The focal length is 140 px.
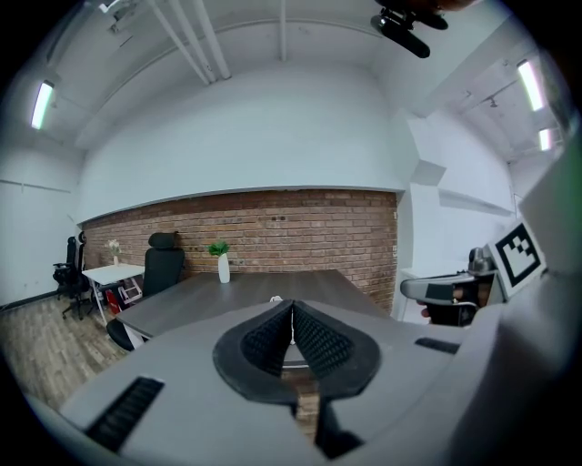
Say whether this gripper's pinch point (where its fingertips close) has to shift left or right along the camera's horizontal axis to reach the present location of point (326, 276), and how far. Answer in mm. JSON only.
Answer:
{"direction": "right", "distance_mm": 249}

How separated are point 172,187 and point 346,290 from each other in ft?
5.124

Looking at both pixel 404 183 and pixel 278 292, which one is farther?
pixel 404 183

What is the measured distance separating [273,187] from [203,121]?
3.226 ft

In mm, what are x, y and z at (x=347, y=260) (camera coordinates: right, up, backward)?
(487, -243, -1116)

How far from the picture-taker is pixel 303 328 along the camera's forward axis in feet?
0.295

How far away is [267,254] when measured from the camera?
1.106 metres

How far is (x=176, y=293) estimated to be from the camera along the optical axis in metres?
0.654

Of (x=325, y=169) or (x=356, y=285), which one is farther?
(x=356, y=285)

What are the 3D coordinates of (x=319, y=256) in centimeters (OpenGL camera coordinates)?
(23.7, -19.6, -111.2)

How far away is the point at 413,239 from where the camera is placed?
930 mm

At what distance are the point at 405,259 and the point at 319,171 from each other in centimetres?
107.5

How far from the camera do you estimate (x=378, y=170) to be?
97.5 centimetres

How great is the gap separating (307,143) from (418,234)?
119.4 centimetres

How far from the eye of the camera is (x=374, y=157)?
38.26 inches

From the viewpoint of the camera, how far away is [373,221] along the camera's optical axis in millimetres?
1117

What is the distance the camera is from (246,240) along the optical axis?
110.4 centimetres

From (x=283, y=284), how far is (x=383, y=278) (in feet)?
3.165

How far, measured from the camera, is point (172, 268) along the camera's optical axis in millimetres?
924

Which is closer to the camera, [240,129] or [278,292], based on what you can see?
[278,292]

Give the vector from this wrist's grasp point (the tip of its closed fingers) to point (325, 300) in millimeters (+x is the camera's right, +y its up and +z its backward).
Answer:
(161, -285, -519)

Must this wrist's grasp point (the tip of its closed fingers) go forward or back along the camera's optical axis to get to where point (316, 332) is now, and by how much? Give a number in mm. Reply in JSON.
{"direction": "back", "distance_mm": 34}

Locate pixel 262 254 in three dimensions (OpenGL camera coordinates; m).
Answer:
(-0.235, -0.180, -1.106)

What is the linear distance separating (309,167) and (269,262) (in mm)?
807

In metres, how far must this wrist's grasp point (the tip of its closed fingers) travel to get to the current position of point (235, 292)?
0.769
